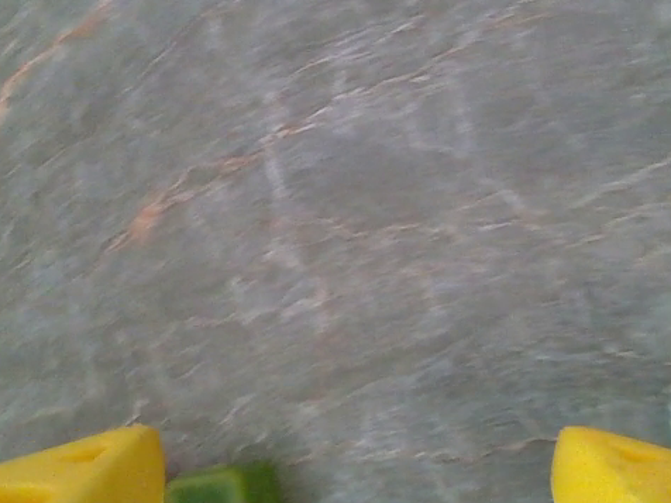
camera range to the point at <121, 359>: 0.222 metres
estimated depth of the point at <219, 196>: 0.209 metres
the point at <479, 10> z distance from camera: 0.172 metres
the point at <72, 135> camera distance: 0.246 metres
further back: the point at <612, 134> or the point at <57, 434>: the point at <57, 434>
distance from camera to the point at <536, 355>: 0.156 metres
